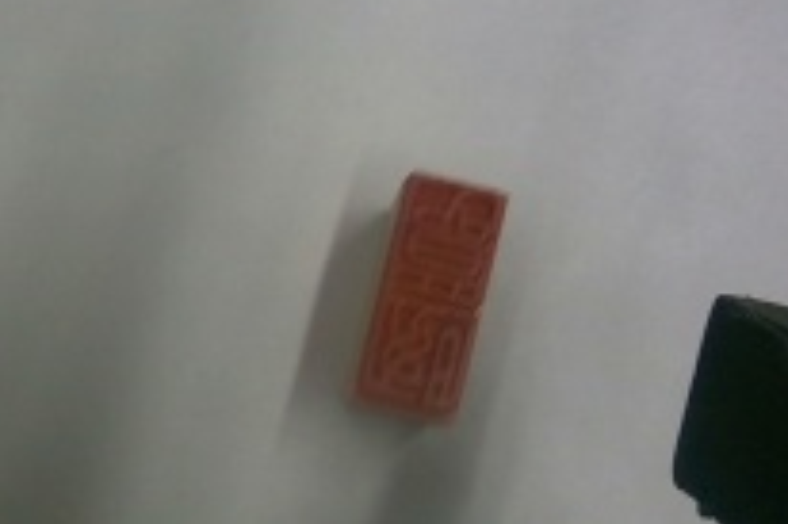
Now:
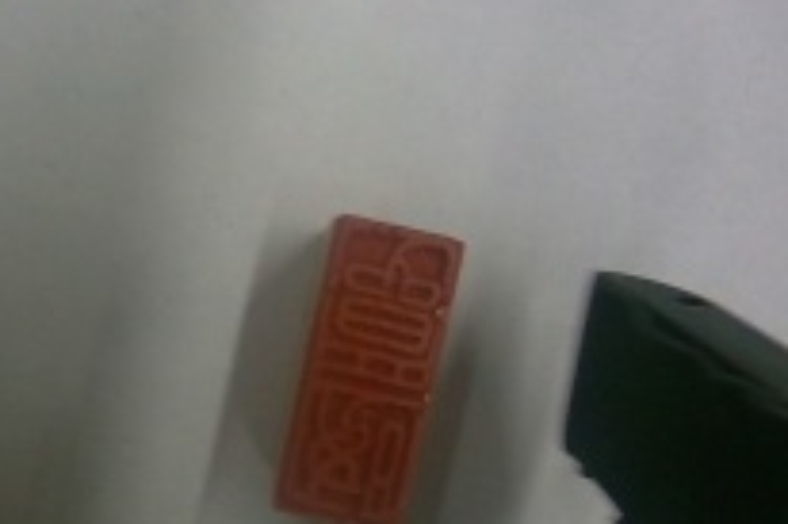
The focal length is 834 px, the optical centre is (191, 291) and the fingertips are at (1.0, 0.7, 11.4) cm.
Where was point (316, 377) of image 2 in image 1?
[389, 293]
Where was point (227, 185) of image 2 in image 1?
[317, 153]
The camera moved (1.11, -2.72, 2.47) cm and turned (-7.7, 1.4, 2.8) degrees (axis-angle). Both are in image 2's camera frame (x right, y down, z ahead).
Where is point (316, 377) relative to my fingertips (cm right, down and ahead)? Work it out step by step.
In image 1: (389, 293)
Lens distortion: small
With the camera's turn undone = (389, 293) rotated by (7.7, -1.4, -2.8) degrees = (366, 171)
Parallax in y = 171 − 377 = -206 px
Pixels from centre = 171 − 291 = -120 px
Depth = (focal length × move down − pixels from centre × move ahead) ÷ parallax = (834 × (-2.72) − (-120) × 2.47) ÷ (-206) = (-2268.48 − (-296.4)) ÷ (-206) = -1972.08 ÷ (-206) = 9.6 cm
Right of the camera = (x − centre x) × depth ÷ focal length = (316 − 191) × 9.6 ÷ 834 = 1.4 cm
Down from the camera = (y − centre y) × depth ÷ focal length = (377 − 291) × 9.6 ÷ 834 = 1.0 cm
From the fingertips = (right, down, depth) − fingertips = (1.4, 1.0, 9.6) − (1.0, 0.7, 11.4) = (0.4, 0.3, -1.8) cm
Between the fingers? yes
